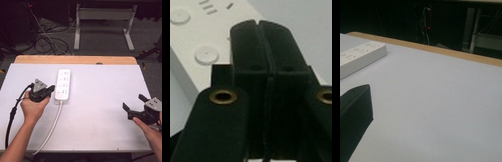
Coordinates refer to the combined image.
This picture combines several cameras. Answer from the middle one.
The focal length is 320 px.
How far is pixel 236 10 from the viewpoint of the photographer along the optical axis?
0.229m

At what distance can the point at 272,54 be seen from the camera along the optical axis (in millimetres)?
88

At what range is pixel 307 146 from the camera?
0.080 m

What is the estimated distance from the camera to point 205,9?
22.9 cm

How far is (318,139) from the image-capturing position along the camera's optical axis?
0.070m

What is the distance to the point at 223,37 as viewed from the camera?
213 mm

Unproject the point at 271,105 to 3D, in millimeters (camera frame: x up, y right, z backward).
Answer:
(-6, 5, -83)

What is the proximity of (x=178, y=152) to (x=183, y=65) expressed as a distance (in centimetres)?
14.2

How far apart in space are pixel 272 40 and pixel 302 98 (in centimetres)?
2.3

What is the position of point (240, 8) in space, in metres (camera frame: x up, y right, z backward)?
(0.054, -0.008, -0.232)

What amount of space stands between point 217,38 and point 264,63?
0.132 meters

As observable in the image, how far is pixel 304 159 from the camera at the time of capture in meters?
0.084

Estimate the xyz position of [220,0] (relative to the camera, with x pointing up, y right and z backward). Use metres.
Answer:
(0.061, -0.023, -0.236)

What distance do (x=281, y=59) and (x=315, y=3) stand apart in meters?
0.214

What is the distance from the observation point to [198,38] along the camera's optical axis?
8.31 inches

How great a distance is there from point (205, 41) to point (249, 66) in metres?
0.132

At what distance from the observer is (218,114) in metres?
0.070
